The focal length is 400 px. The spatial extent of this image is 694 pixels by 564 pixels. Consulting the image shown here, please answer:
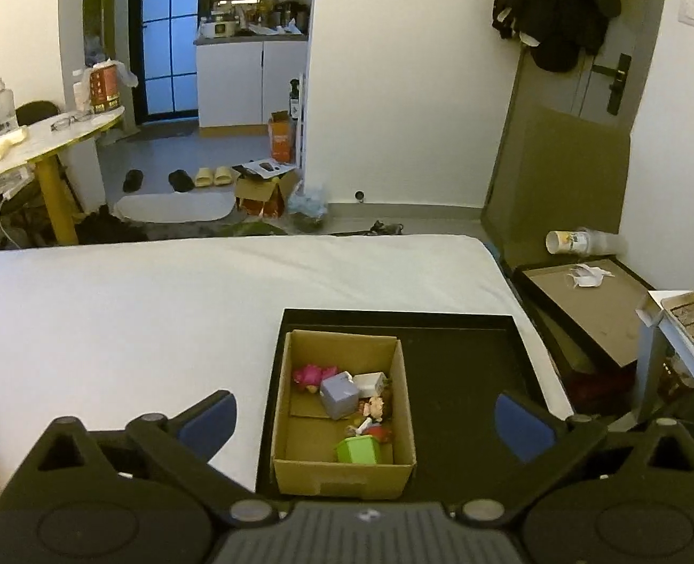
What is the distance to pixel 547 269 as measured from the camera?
88.0cm

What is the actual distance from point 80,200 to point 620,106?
2250 millimetres

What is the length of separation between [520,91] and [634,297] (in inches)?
43.94

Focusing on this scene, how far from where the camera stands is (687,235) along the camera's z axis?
0.730m

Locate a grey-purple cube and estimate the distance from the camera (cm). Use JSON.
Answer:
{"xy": [341, 395], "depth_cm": 50.2}

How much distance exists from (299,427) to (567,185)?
0.890 m

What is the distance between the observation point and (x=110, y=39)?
2358 mm

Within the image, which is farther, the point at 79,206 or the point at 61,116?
the point at 79,206

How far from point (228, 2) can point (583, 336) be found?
3.122 m

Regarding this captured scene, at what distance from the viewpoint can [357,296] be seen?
751 mm

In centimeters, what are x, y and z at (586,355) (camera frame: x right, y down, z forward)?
(46.7, 14.1, 66.9)

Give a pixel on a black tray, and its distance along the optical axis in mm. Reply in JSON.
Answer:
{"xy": [459, 363], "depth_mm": 627}

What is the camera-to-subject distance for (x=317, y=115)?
159.2cm

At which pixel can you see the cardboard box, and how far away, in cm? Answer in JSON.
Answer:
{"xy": [341, 467], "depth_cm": 38.1}

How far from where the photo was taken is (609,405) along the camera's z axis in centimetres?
80.1

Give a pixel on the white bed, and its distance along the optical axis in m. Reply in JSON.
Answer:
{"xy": [106, 310], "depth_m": 0.671}

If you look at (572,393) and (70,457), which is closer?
(70,457)

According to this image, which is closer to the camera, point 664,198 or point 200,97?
point 664,198

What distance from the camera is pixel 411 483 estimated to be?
459 millimetres

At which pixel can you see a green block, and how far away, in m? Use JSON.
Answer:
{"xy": [360, 449], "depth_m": 0.432}

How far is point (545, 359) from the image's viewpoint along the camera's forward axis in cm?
62.6

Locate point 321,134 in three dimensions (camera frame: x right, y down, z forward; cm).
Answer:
(-11.5, -64.2, 165.1)
